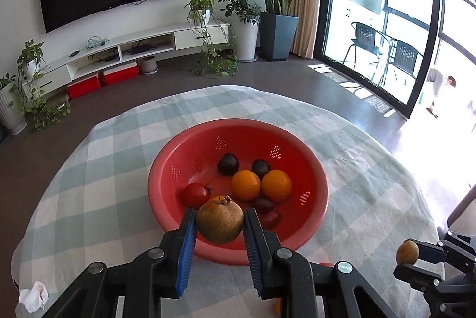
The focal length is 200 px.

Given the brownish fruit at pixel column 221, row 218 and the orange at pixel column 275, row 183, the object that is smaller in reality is the brownish fruit.
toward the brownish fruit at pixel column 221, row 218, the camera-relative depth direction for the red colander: closer
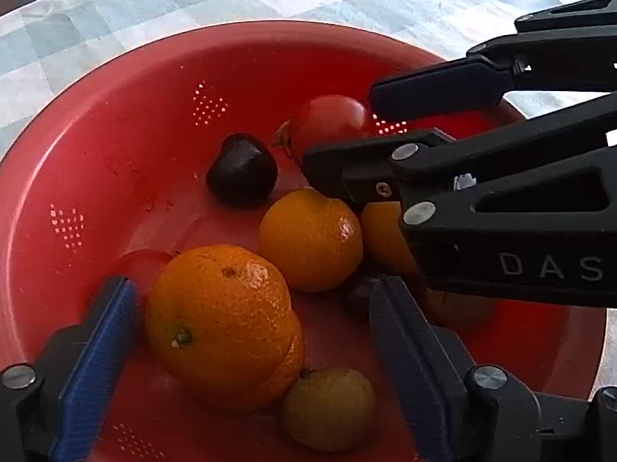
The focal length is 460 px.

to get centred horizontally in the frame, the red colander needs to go right.
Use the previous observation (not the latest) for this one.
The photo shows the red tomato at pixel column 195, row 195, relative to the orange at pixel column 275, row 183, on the left.
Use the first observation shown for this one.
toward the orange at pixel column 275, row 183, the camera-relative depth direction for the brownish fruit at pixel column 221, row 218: farther
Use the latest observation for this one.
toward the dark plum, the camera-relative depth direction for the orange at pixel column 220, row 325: farther
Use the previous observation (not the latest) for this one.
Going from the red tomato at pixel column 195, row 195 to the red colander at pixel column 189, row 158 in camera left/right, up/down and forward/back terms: 1.1 cm to the left, 4.5 cm up and 3.1 cm forward.
